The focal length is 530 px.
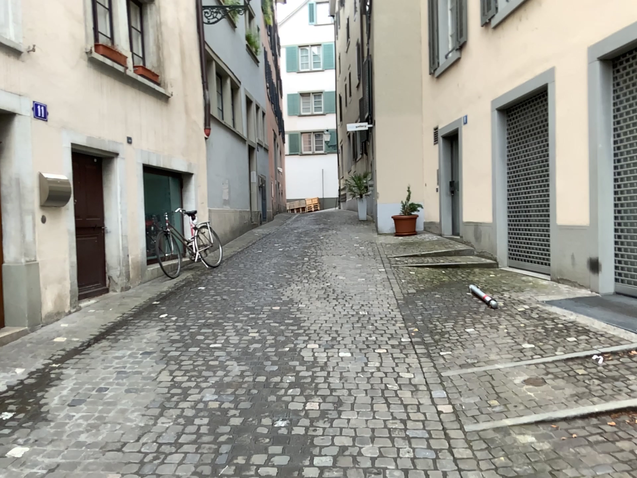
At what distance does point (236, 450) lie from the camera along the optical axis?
276cm

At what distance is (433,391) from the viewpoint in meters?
3.43

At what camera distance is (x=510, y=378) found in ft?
11.5

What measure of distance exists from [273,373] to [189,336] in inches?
48.9

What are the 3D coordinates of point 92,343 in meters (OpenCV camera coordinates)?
(-1.91, 0.90, 4.56)

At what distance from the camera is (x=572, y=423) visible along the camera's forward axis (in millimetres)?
2900

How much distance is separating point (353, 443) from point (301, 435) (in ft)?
0.97

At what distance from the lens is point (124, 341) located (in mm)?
4617

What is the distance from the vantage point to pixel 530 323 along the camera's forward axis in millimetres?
4625

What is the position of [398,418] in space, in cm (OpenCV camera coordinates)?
(50, 104, 308)

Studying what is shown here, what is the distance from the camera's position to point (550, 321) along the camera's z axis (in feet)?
15.2

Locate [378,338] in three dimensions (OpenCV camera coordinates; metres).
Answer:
(0.56, 0.85, 4.53)

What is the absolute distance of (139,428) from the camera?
2994 millimetres

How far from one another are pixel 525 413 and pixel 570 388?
1.54 ft

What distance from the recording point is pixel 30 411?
322 centimetres
